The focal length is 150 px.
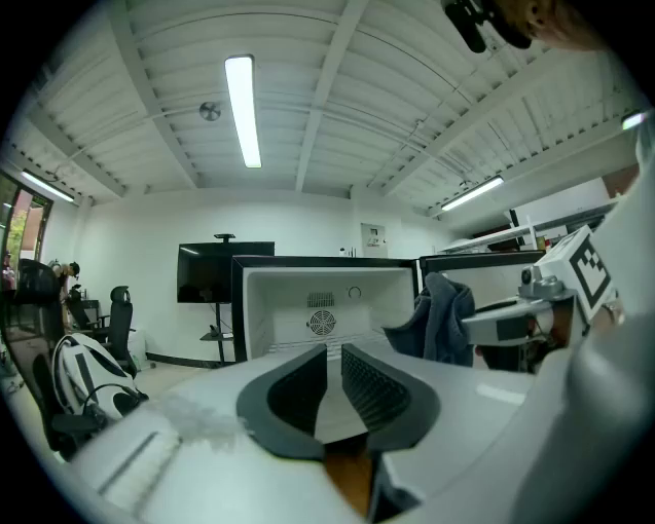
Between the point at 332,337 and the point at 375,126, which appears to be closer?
the point at 332,337

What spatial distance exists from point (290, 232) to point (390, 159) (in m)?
1.859

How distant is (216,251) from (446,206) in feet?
11.861

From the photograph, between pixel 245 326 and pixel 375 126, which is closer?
pixel 245 326

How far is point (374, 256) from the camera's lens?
2471mm

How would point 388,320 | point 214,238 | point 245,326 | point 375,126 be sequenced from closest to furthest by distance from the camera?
point 245,326 → point 388,320 → point 375,126 → point 214,238

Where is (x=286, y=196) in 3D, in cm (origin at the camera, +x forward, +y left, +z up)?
(243.2, 68.3, 108.3)

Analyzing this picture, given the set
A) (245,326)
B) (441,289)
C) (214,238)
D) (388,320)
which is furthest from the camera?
(214,238)

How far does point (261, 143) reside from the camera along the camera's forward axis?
64.34 inches

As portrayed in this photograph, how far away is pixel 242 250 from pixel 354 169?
200.1 centimetres

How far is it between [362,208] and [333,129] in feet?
4.383

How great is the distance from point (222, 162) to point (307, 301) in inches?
101.77

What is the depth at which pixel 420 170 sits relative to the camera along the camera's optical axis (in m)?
1.870

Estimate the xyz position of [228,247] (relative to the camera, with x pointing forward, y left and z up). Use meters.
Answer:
(1.690, 1.183, 0.184)

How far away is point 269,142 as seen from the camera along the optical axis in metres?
1.637

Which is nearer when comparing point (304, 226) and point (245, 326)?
point (245, 326)

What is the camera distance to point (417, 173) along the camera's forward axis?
6.387ft

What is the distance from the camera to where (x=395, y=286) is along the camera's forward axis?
40.3 centimetres

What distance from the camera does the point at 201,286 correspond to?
1.535 meters

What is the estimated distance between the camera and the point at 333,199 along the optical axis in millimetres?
2632

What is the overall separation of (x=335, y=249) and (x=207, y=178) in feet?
8.259

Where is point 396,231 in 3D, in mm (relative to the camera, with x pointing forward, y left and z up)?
(2673, -1259, 564)

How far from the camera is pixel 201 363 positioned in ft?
5.418
